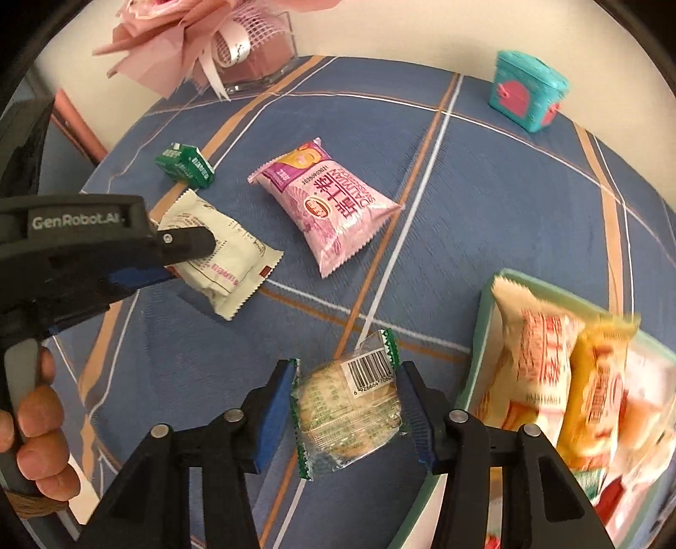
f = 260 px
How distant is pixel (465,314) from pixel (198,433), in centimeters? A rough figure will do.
15 cm
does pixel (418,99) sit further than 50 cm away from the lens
no
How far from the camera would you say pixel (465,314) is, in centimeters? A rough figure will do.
About 15 cm from the camera.
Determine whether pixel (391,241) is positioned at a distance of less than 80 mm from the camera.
no
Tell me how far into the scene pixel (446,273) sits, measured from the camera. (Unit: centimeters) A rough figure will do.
16 cm from the camera.
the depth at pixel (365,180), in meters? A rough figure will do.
Its depth is about 0.18 m.
